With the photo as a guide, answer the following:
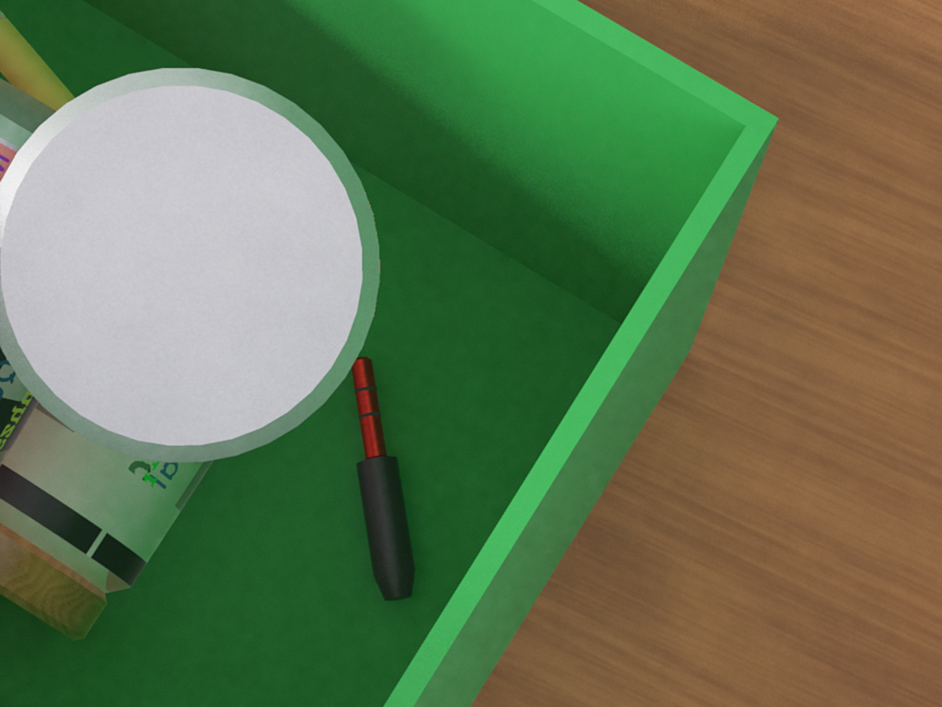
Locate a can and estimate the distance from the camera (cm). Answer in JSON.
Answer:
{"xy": [184, 265], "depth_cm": 54.0}

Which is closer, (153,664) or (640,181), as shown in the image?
(640,181)

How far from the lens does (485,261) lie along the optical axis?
2.401 feet

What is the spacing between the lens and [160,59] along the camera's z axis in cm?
74.5

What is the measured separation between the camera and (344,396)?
0.724 metres

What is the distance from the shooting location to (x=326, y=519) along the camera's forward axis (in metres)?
0.716

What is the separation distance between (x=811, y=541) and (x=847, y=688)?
42 millimetres

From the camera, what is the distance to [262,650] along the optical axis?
70.8 centimetres

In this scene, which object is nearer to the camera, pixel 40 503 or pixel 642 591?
pixel 40 503

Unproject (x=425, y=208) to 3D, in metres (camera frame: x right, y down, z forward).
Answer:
(-0.013, -0.042, 0.735)

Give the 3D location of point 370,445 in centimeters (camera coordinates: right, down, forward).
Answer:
(-2.8, 2.6, 71.1)

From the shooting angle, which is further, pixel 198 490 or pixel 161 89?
pixel 198 490

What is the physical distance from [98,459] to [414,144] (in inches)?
4.72

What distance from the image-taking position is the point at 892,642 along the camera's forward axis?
2.333 ft

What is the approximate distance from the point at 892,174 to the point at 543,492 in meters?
0.277

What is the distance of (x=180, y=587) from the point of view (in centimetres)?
71.2

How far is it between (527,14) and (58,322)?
0.119m

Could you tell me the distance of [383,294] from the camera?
730 millimetres
